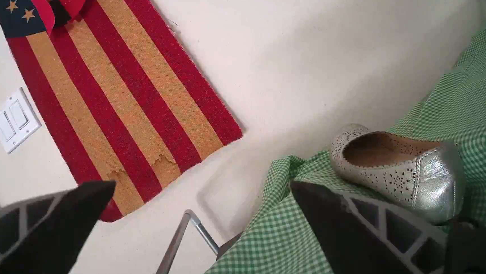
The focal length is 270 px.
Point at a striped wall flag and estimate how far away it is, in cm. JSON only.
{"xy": [130, 111], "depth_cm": 55.8}
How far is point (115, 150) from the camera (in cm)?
55.2
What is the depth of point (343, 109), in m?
0.51
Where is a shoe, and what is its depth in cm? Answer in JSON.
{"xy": [419, 174], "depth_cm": 21.1}
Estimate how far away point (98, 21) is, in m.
0.58
